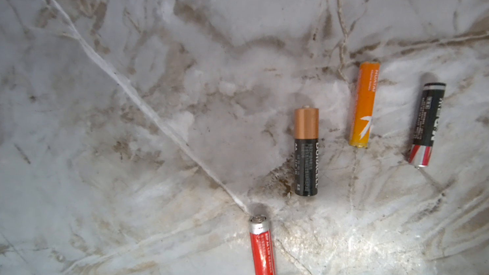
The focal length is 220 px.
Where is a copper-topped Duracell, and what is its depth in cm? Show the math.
Pixel: (306, 116)
Endpoints: (306, 106), (306, 195)
Span in pixels = 195 - 106 = 89 px
Actual span ~ 4.9 cm
Depth = focal length * actual span / span in pixels = 220 * 4.9 / 89 = 12.1 cm
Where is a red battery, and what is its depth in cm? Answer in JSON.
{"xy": [258, 224], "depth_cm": 14.6}
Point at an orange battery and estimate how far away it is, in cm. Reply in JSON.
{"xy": [369, 68], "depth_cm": 11.9}
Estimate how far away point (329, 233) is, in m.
0.149
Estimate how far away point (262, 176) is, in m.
0.147
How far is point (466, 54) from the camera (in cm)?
12.1
